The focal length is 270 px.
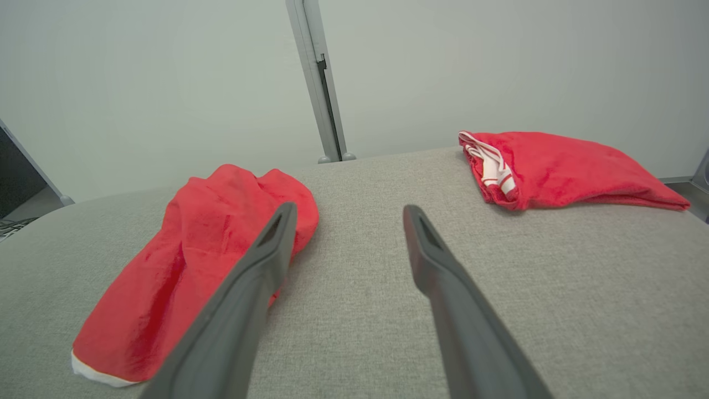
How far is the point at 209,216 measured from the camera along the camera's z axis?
222 mm

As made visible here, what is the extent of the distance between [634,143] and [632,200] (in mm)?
605

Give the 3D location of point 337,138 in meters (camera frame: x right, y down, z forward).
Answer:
(-0.042, -0.157, 0.745)

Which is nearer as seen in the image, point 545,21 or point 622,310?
point 622,310

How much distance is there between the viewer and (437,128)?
690mm

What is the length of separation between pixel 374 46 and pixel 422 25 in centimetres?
10.8

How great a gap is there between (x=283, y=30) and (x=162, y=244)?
0.546 metres

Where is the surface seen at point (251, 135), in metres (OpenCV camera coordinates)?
(-0.277, -0.165, 0.737)

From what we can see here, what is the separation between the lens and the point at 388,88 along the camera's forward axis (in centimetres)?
64.6

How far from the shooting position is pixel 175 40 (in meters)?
0.614

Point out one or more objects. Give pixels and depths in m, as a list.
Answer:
- garment (205, 266): 0.201 m

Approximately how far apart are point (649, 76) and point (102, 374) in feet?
3.345

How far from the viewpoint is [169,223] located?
0.230 m

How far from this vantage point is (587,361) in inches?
6.55

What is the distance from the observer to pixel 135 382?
7.71 inches

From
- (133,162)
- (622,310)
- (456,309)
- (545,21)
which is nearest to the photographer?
(456,309)

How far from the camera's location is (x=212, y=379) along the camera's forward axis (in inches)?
2.00

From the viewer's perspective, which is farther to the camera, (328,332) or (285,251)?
(328,332)
